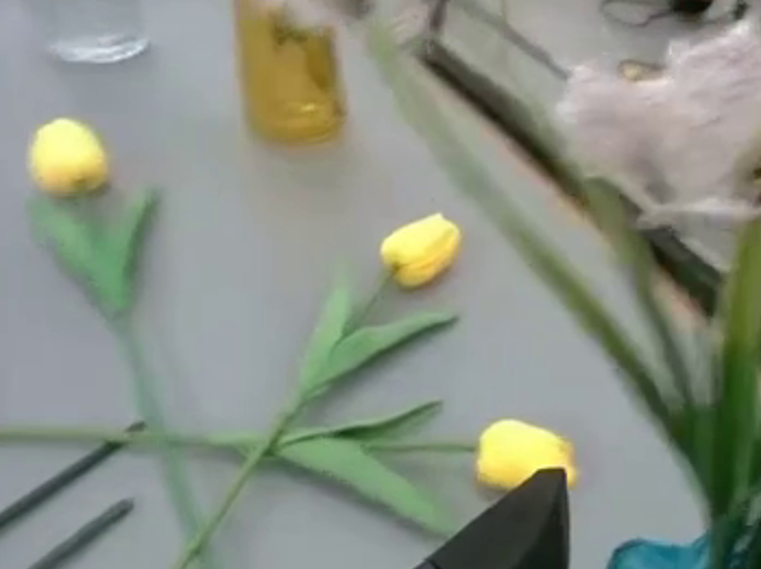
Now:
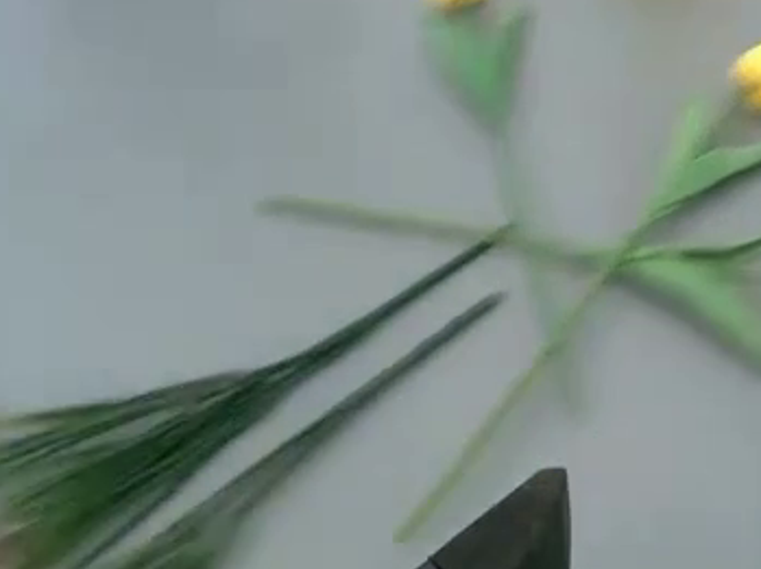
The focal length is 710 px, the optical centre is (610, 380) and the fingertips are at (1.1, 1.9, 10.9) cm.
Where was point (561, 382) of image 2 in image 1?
out of view
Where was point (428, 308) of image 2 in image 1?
[47, 519]
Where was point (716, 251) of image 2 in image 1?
[372, 426]
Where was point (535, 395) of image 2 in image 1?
out of view
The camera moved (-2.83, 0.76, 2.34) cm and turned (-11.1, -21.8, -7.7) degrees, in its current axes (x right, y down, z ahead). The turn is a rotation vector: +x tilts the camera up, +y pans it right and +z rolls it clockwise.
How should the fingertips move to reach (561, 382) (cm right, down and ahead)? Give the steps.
Match in image 1: out of view, so can't triangulate
Depth by eye ~ 31.8 cm
Right of the camera = (x - centre x) * depth / focal length = (561 - 610) * 31.8 / 710 = -2.2 cm
Down from the camera = (y - centre y) * depth / focal length = (382 - 380) * 31.8 / 710 = 0.1 cm
From the fingertips = (right, down, depth) - fingertips = (-2.2, 0.1, 31.8) - (1.1, 1.9, 10.9) = (-3.3, -1.8, 20.9) cm
Is that point where the fingertips would close? no
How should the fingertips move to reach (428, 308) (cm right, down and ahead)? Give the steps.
Match in image 1: (47, 519)
Lens distortion: too large to triangulate
Depth by eye ~ 33.8 cm
Right of the camera = (x - centre x) * depth / focal length = (428 - 610) * 33.8 / 710 = -8.7 cm
Down from the camera = (y - centre y) * depth / focal length = (308 - 380) * 33.8 / 710 = -3.4 cm
From the fingertips = (right, down, depth) - fingertips = (-8.7, -3.4, 33.8) - (1.1, 1.9, 10.9) = (-9.8, -5.3, 22.9) cm
Is that point where the fingertips would close? no
